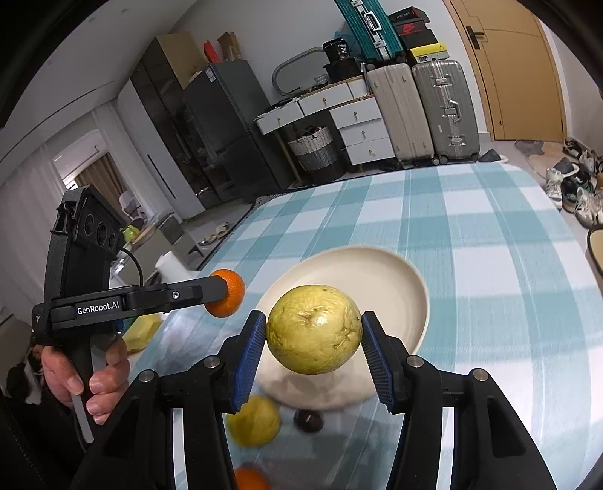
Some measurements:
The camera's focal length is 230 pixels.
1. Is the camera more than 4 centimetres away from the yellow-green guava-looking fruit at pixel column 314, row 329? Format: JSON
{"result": true}
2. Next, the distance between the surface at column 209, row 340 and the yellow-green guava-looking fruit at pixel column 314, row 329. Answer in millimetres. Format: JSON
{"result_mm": 268}
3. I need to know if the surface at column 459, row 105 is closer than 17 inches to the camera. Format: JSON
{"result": false}
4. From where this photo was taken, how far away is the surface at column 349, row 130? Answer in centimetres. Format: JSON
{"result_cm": 144.7}
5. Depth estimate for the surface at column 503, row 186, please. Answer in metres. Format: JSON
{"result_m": 0.278}
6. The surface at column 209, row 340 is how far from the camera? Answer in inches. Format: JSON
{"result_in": 11.9}
